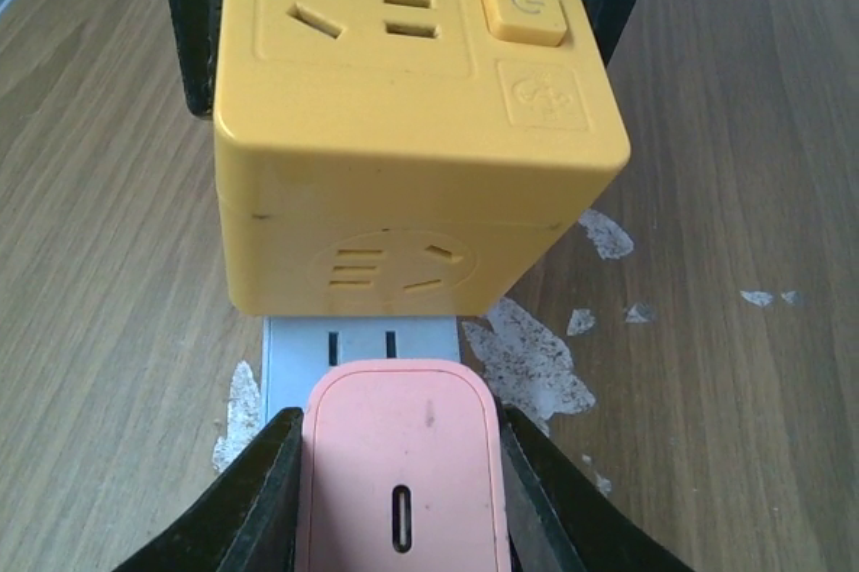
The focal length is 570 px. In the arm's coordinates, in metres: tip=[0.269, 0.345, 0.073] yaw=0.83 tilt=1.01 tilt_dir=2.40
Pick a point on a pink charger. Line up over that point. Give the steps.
Pink charger: at (403, 494)
Spot straight below the gripper: (400, 441)
Offset right in the picture: about 0.000 m
Offset up in the picture: about -0.011 m
Picture right, in the arm's axes = (cos(yaw), sin(yaw)) = (cos(0.83), sin(0.83)) = (0.675, 0.738)
Picture up, in the arm's axes = (-sin(yaw), cos(yaw)) = (-0.738, 0.675)
Move = offset right * picture right + offset up * picture up = 0.000 * (0.675, 0.738) + (-0.011) * (-0.738, 0.675) = (0.008, -0.007) m
Target = tip + move = (0.269, 0.345) + (0.008, -0.007) = (0.277, 0.338) m
Length of the move = sqrt(0.008^2 + (-0.007)^2) = 0.011 m
Lined up before moving (within 0.02 m)? 0.011 < 0.02, so yes
